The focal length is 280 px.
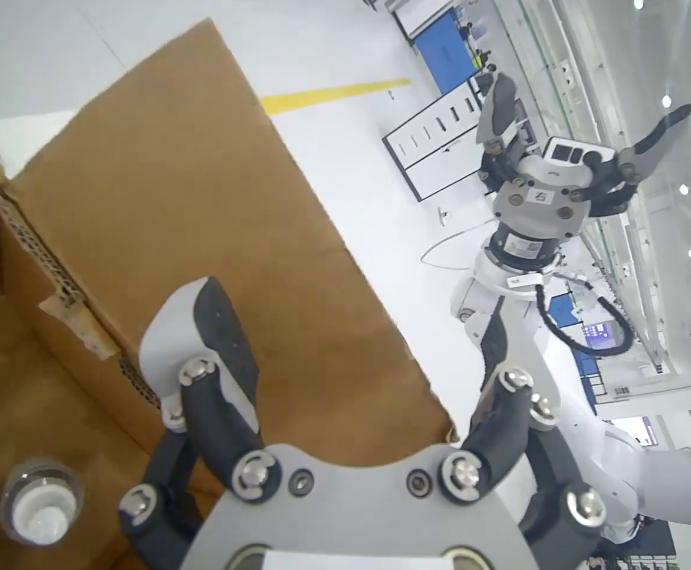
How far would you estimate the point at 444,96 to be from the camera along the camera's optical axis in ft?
7.315

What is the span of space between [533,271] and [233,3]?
224.7 cm

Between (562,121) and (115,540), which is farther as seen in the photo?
(562,121)

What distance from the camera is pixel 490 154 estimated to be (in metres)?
0.219

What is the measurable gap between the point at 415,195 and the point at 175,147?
2.932 metres

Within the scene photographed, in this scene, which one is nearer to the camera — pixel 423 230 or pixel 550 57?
pixel 423 230

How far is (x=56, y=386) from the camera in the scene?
0.726 feet

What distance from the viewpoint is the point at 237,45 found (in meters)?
1.480

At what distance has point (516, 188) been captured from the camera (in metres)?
0.222

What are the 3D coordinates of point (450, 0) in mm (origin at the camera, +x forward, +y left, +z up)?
(4392, -1758, 4879)

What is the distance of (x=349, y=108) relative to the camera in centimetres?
230.5

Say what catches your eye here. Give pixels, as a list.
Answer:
- clear bottle (39, 499)

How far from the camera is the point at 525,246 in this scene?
244 millimetres

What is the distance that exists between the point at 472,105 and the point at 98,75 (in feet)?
7.831

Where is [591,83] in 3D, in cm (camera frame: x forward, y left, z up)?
(510.1, -504.3, 418.1)

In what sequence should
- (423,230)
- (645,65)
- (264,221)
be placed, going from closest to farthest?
(264,221) → (423,230) → (645,65)

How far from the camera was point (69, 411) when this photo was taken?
222mm

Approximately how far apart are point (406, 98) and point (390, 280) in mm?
3083
